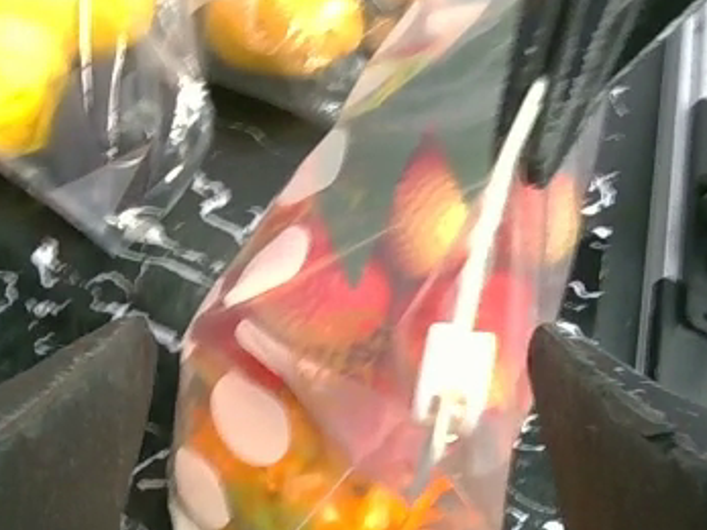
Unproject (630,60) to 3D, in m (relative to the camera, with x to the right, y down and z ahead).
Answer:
(0.066, -0.049, 0.188)

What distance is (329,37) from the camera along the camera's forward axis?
431 mm

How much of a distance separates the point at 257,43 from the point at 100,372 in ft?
1.04

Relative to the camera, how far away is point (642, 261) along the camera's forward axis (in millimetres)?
509

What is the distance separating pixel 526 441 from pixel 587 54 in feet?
0.96

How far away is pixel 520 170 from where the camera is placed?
173 millimetres

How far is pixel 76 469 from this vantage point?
11.1 cm

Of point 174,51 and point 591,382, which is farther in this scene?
point 174,51

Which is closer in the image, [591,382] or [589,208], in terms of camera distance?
[591,382]

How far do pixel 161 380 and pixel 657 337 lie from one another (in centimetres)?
29.2

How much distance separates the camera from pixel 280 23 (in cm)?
40.9

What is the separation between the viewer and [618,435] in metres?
0.10

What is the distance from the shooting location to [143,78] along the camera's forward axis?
0.36 meters

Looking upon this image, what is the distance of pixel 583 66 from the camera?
0.16 m

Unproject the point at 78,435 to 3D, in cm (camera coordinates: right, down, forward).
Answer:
(-3.8, 2.4, 11.1)

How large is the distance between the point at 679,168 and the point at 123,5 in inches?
14.81

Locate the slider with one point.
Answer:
(453, 372)

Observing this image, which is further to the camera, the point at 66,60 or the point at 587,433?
the point at 66,60
